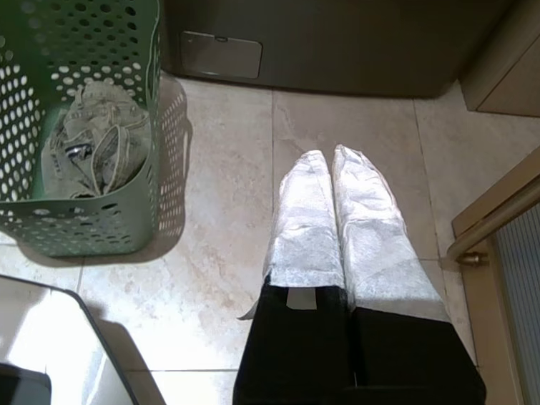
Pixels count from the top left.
Query: Which lies at a shorter distance from the camera: the surface at (6,379) or the surface at (91,277)?
Result: The surface at (6,379).
Query: Need to know the nearer one: the surface at (470,154) or the surface at (114,273).
Result: The surface at (114,273).
Query: Measure the surface at (448,134) to the surface at (470,154), straight line. Give it in inches.
Result: 2.6 inches.
Query: Which of these is closer to the viewer: the surface at (422,26) or the surface at (264,144)?
Result: The surface at (422,26).
Query: Find the depth of the surface at (448,134). Give it in inches.
Result: 40.7 inches.
Query: How far from the surface at (114,273) is the surface at (422,26)? Give it in inches.
Result: 28.4 inches.
